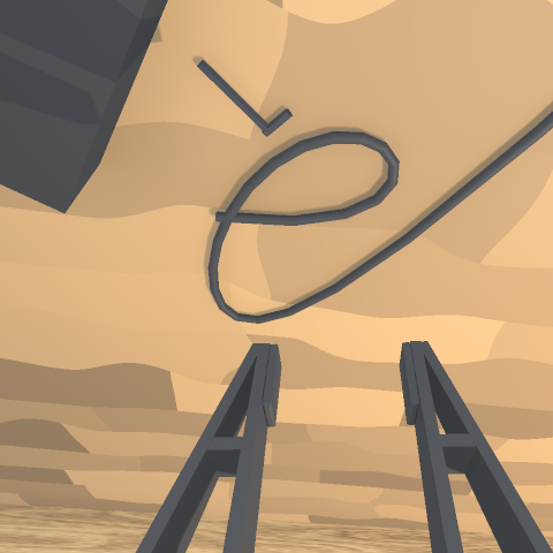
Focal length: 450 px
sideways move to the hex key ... left by 3.8 cm
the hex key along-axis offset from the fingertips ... 10.8 cm
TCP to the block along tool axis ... 7.5 cm
